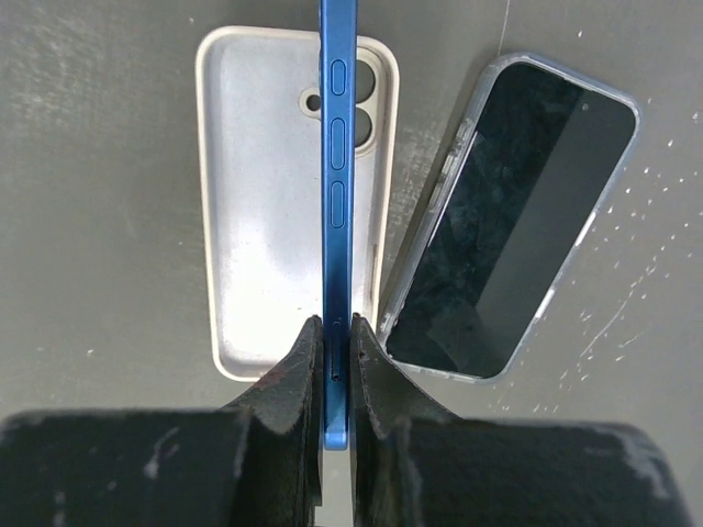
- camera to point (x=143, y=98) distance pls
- 0.165 meters
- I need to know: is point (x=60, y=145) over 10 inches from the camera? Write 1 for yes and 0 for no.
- 0
